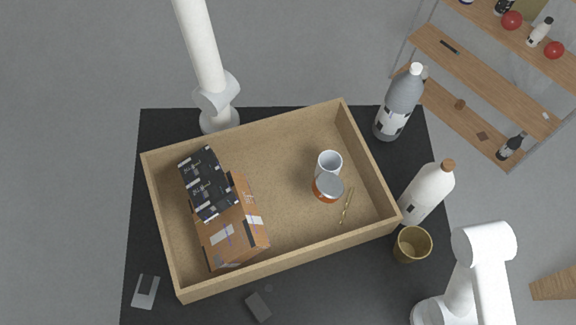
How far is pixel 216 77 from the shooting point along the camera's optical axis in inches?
46.76

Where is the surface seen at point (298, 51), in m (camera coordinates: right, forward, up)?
(0.060, 2.620, 0.631)

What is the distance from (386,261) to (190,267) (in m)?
0.531

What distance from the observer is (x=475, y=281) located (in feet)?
2.821

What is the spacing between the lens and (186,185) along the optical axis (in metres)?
1.205

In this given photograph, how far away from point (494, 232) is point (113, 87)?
2.105m

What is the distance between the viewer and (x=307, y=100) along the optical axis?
8.107ft

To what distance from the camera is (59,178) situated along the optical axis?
7.136 feet

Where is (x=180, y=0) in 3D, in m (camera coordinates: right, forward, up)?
(-0.228, 0.977, 0.345)

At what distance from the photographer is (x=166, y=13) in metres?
2.686

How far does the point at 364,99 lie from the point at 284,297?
1.526 metres

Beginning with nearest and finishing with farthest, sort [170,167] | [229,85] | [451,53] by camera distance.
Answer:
[229,85] → [170,167] → [451,53]

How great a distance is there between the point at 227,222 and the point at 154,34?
1794 millimetres

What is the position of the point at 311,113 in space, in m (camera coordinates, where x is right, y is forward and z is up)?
(0.069, 1.358, 0.144)

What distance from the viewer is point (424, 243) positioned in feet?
4.057

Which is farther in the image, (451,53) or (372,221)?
(451,53)

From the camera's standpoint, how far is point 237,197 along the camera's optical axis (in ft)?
3.812

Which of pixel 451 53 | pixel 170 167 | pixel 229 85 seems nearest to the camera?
pixel 229 85

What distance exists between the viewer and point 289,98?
2470 millimetres

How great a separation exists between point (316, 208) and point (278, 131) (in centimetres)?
25.7

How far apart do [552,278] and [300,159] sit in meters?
1.275

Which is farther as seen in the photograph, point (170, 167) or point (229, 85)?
point (170, 167)
